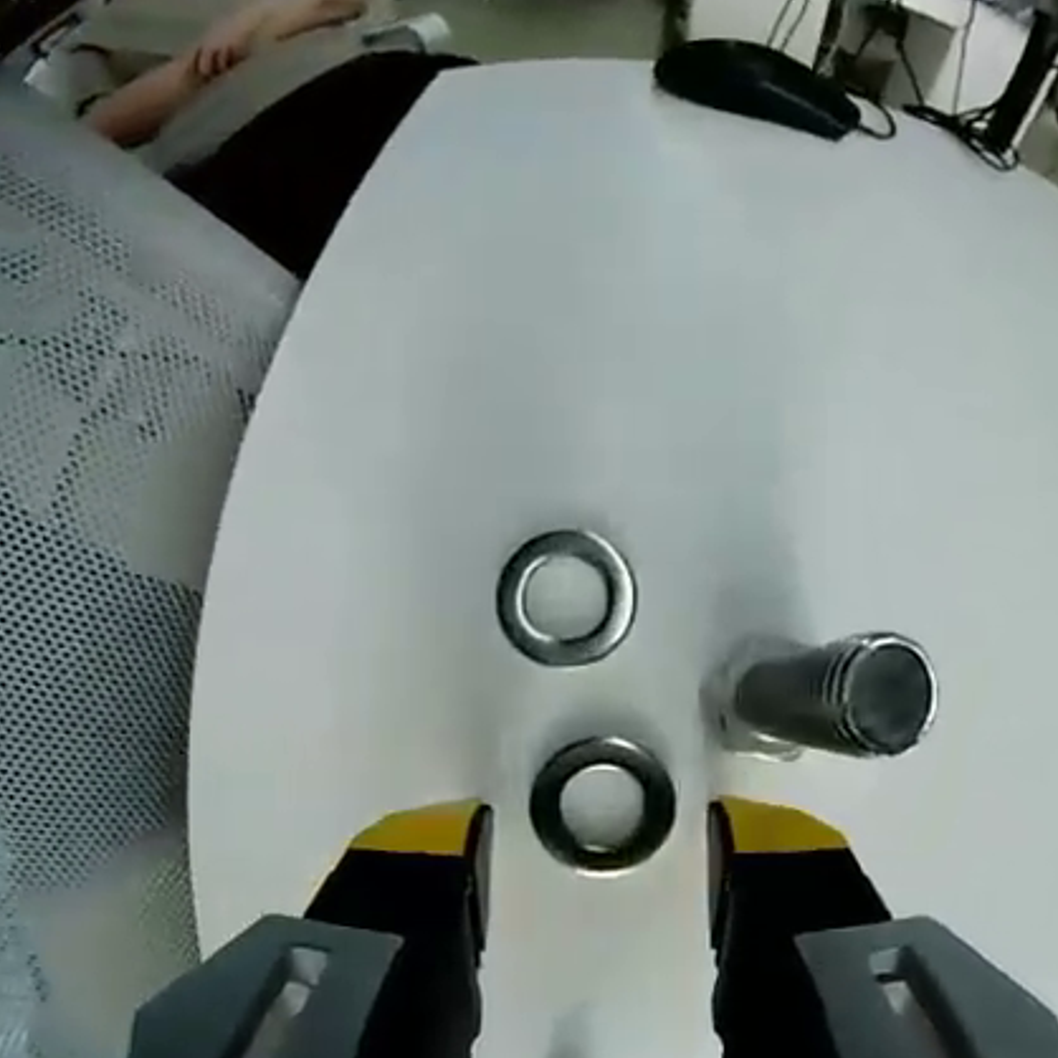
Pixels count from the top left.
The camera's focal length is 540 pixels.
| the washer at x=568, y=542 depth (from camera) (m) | 0.143 |
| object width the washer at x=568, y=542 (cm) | 3.7 |
